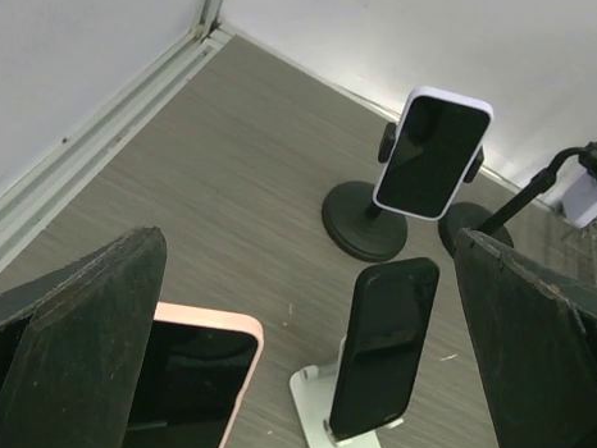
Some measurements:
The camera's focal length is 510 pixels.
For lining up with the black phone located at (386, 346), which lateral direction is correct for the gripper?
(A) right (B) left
(A) right
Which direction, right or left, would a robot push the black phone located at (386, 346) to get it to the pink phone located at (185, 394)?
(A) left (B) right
(A) left
